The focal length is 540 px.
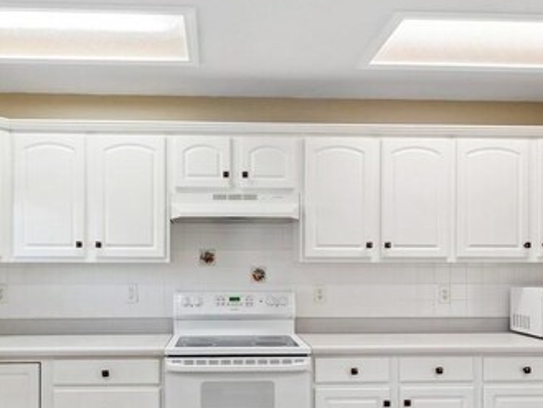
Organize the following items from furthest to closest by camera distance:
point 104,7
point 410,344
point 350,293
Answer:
1. point 350,293
2. point 410,344
3. point 104,7

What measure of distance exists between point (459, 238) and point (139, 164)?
197 cm

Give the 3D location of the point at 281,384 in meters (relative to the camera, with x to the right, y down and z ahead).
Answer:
(0.05, 0.96, 2.81)

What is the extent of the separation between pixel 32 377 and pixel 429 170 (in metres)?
2.56

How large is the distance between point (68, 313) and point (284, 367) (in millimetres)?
1473

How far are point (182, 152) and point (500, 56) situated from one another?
6.21 ft

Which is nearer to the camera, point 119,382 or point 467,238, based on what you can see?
point 119,382

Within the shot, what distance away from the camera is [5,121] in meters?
3.07

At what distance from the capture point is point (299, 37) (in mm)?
2716

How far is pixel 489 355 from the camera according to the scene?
2985 mm

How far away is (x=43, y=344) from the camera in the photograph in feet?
9.34

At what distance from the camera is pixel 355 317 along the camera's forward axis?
3.53 m

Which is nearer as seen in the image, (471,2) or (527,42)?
(471,2)

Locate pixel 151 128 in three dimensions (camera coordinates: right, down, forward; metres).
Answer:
(-0.72, -0.44, 3.20)

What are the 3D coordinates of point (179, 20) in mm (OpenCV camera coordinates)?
(-460, -890, 2708)

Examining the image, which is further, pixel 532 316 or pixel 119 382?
pixel 532 316

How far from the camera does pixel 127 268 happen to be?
3.38 meters

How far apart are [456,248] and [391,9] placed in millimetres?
1546

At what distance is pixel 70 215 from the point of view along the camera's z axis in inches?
122

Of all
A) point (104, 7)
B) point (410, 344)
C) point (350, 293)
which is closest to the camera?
point (104, 7)

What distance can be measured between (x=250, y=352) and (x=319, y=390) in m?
0.44

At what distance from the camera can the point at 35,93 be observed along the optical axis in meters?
3.38

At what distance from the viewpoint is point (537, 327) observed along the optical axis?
10.7 ft
